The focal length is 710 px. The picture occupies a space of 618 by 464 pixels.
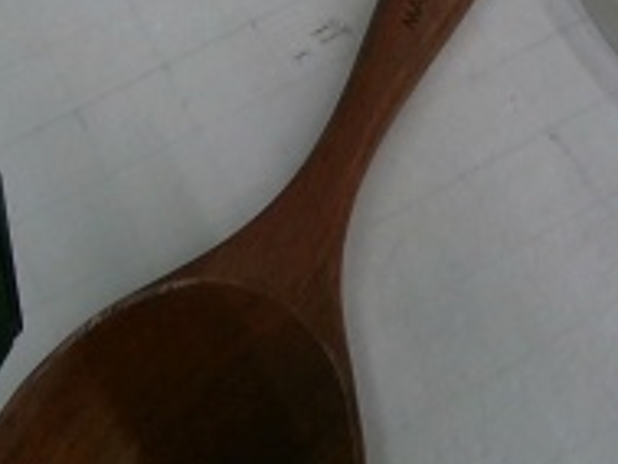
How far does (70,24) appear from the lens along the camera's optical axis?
17.0 cm

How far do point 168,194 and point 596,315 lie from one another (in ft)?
0.306

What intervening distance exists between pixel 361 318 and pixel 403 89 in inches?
1.97

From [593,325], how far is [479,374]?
0.025 m

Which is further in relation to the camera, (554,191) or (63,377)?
(554,191)

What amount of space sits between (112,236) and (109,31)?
52 mm

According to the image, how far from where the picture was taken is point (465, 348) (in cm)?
14.7

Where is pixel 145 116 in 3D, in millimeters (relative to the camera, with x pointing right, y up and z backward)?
(-38, 27, -163)

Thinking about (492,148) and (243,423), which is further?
(492,148)

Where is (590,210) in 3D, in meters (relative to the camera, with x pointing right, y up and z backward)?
(0.060, 0.005, -0.154)

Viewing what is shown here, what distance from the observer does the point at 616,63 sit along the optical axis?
0.163 meters

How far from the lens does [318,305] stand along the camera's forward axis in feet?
0.446

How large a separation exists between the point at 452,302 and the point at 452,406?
0.068 feet

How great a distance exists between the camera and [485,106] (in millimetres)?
161

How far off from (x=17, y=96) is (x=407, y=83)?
92 millimetres

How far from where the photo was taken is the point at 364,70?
15.3 cm

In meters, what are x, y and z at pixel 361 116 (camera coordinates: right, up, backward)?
(0.011, 0.025, -0.150)

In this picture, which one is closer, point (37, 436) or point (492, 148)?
point (37, 436)

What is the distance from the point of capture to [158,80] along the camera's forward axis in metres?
0.165

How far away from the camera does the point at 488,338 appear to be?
14.8 centimetres

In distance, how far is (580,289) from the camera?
0.150 meters
